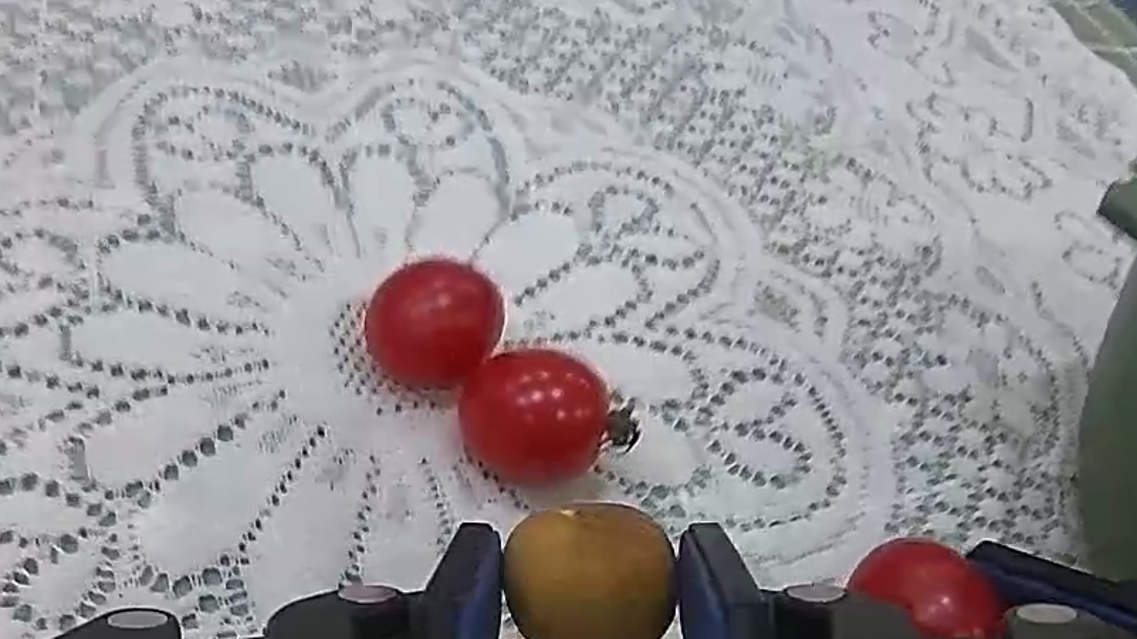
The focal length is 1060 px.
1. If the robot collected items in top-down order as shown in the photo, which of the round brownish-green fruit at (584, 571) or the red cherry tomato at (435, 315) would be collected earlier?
the red cherry tomato
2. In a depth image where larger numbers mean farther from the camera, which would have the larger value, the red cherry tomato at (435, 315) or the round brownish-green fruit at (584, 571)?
the red cherry tomato
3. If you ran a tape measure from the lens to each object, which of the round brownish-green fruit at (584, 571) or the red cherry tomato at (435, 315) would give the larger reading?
the red cherry tomato
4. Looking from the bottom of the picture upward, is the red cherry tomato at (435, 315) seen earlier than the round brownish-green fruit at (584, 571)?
no
